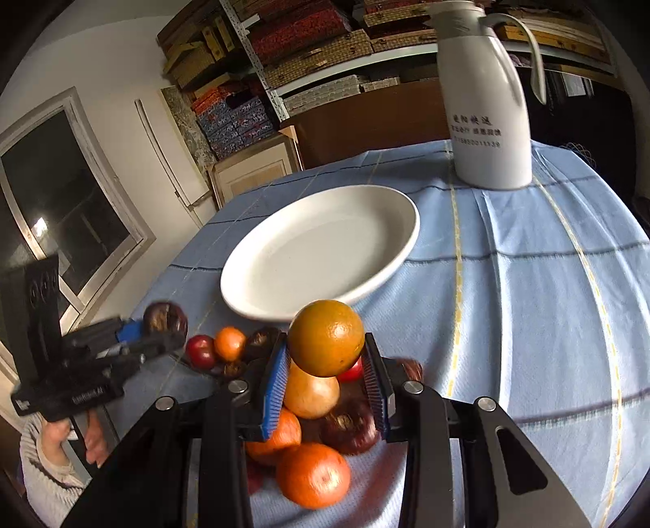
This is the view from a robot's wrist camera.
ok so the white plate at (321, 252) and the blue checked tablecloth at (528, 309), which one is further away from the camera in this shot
white plate

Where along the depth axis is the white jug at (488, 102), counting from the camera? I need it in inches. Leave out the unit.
8

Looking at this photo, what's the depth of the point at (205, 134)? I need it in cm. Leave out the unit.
132

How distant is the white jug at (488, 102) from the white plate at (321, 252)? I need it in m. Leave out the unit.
0.31

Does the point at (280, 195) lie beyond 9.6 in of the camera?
yes

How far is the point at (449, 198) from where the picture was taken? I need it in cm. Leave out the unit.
32

